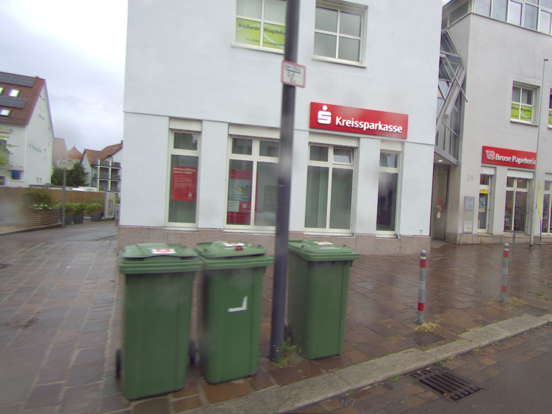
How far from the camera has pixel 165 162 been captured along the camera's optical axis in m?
8.65

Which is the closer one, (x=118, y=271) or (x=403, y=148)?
(x=118, y=271)

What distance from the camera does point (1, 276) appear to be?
5907mm

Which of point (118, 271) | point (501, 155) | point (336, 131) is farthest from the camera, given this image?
point (501, 155)

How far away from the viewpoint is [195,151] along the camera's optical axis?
883cm

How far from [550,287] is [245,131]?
7.37 m

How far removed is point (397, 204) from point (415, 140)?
72.1 inches

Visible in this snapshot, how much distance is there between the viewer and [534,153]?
472 inches

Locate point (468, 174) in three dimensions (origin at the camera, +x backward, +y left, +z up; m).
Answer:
(-12.99, -7.61, 1.23)

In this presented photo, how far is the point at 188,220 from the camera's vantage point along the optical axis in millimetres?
8846

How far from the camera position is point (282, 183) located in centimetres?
316

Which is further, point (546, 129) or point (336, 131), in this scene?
point (546, 129)

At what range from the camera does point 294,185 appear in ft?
29.6

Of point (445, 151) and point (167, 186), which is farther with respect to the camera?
point (445, 151)

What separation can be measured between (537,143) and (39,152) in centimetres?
4741

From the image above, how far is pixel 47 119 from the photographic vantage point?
4401 cm

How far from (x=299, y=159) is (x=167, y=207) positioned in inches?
142

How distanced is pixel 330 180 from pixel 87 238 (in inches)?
297

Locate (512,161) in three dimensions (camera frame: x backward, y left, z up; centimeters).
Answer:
(-1347, -978, 180)

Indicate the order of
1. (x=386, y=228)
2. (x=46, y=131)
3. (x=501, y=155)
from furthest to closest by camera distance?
(x=46, y=131) → (x=501, y=155) → (x=386, y=228)

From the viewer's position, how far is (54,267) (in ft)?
21.6

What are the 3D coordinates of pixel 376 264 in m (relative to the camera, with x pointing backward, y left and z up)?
(-9.55, -2.89, -1.57)

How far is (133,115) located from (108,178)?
262 feet
